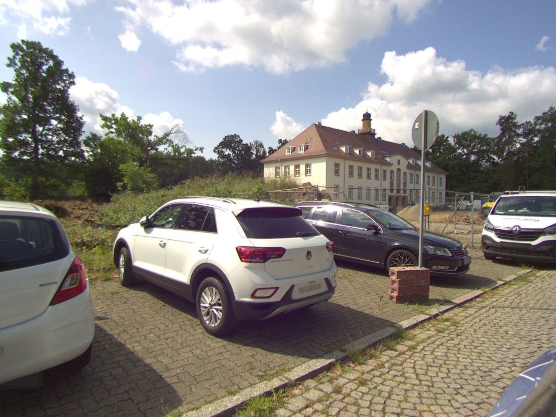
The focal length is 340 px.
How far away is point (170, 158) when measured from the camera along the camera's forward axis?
64.4 m

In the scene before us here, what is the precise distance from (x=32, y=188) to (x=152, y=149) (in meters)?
25.7

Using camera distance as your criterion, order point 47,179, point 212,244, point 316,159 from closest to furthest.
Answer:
point 212,244, point 47,179, point 316,159

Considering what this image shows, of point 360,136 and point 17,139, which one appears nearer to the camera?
point 17,139

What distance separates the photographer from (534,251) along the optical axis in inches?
367

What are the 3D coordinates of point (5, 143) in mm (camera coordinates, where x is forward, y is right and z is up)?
(42807, -35837, 8220)

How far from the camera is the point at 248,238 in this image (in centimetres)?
383

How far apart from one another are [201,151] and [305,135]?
67.1 feet

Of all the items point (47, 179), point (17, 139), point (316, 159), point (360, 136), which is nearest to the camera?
point (17, 139)

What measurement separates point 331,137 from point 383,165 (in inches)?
508

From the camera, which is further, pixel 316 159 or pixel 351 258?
pixel 316 159

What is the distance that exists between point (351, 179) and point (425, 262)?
58737 mm

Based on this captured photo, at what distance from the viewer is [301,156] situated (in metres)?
62.8

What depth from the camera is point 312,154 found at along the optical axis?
60.7 m

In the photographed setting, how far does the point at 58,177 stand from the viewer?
45.2 meters

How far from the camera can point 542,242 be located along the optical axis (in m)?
9.16

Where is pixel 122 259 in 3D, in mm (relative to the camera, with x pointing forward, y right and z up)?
(5872, -2732, -863)

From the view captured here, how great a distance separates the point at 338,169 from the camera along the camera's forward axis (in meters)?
62.0

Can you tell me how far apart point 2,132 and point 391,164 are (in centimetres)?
6685

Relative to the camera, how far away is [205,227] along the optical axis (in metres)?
4.82

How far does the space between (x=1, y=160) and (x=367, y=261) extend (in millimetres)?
51517

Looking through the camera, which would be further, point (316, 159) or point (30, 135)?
point (316, 159)

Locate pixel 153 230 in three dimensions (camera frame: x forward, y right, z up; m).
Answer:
(5.09, -1.87, -0.32)
